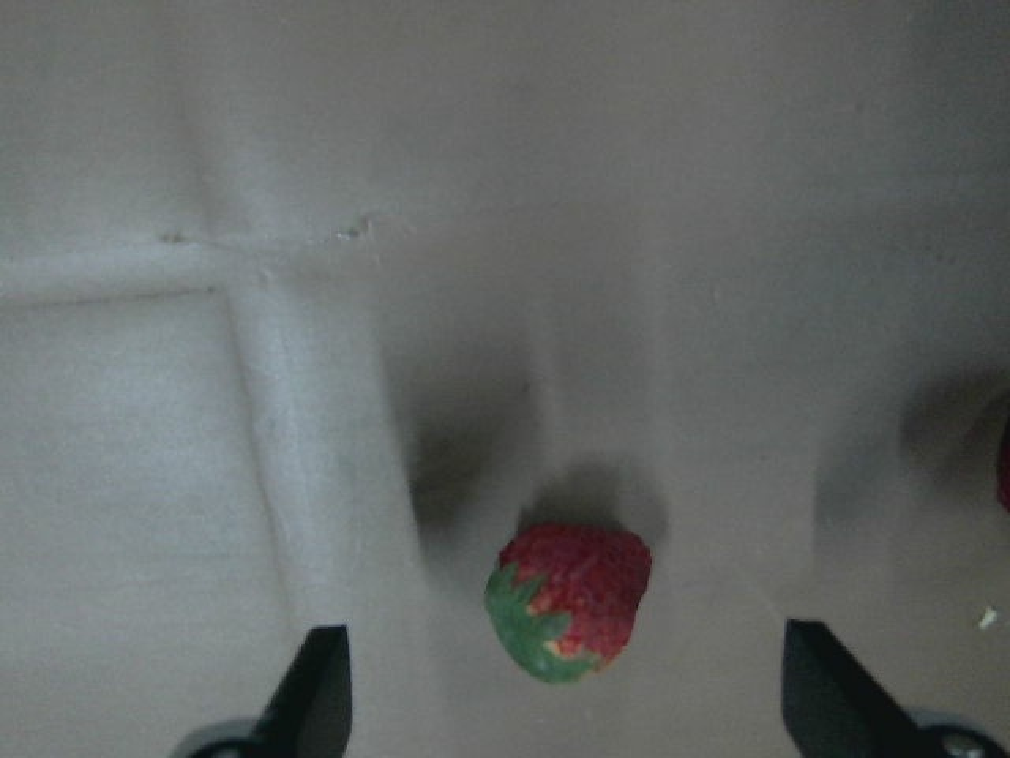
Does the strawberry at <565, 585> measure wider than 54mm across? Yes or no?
No.
